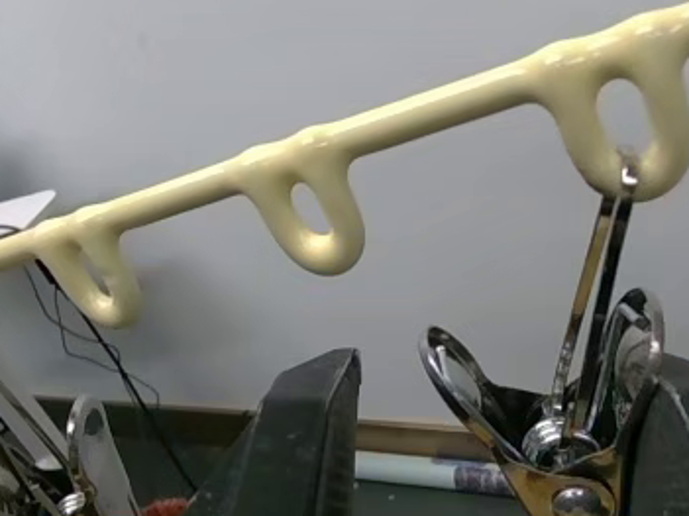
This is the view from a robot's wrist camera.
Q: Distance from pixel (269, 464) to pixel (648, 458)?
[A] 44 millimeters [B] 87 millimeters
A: A
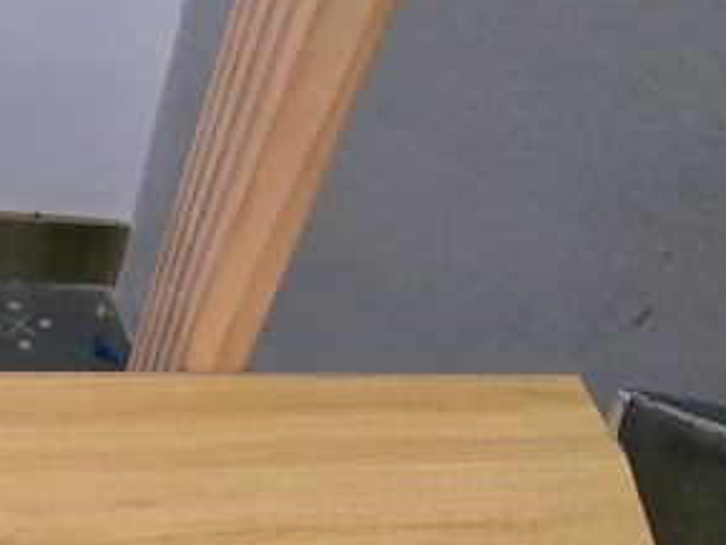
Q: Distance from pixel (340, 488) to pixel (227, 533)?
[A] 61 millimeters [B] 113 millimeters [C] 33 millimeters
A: C
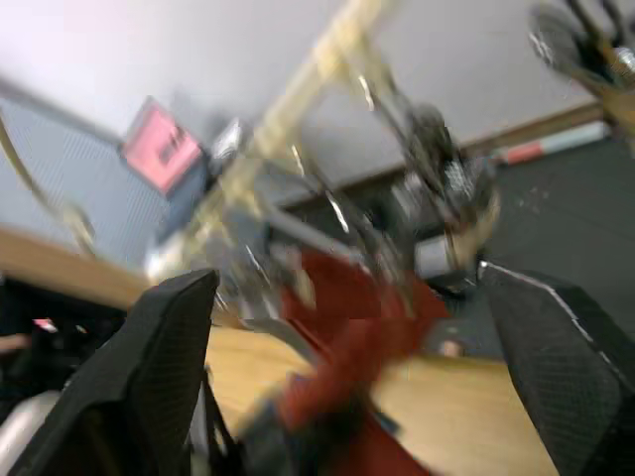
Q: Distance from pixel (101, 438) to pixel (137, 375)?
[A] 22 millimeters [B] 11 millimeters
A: B
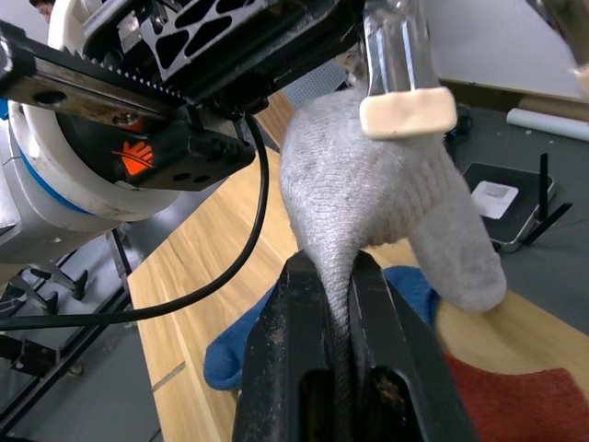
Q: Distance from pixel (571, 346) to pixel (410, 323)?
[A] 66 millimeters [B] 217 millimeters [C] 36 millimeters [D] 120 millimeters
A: B
